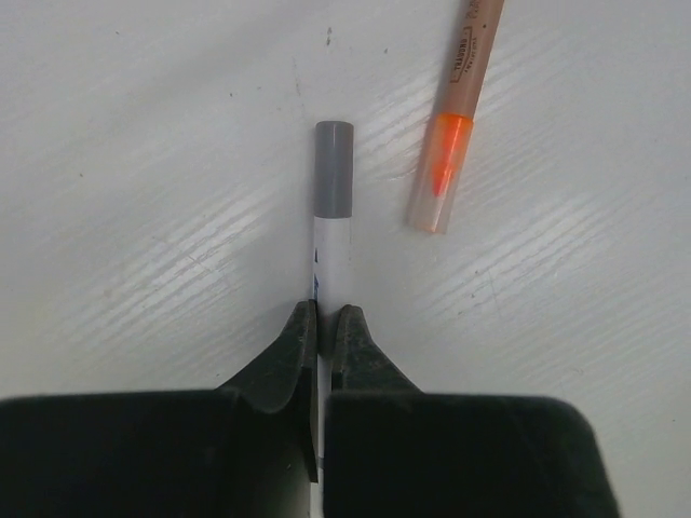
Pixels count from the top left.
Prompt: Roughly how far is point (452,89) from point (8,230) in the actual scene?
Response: The Euclidean distance from point (452,89) to point (8,230) measures 5.9 in.

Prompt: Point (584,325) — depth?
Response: Point (584,325) has a depth from the camera of 6.4 in.

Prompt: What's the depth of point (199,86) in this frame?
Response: By my estimate, point (199,86) is 5.2 in from the camera.

